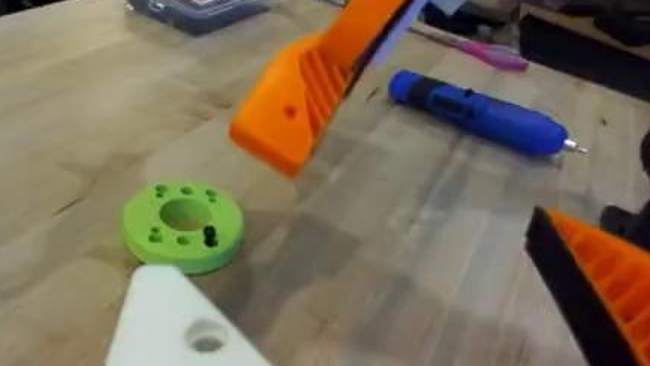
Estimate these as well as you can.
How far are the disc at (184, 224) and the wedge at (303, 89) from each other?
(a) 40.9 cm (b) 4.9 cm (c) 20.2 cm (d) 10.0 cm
c
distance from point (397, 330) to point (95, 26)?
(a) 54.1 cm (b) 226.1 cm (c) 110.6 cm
a
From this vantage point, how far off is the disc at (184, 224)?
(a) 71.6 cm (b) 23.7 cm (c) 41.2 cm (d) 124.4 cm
c
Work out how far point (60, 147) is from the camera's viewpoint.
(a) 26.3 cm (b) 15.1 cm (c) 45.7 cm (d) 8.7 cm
c
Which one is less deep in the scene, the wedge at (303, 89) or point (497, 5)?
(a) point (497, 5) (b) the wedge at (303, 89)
b
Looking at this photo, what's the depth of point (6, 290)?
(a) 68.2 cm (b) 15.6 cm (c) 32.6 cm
c
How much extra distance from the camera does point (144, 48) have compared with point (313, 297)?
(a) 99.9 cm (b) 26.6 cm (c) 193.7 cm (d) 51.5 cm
b
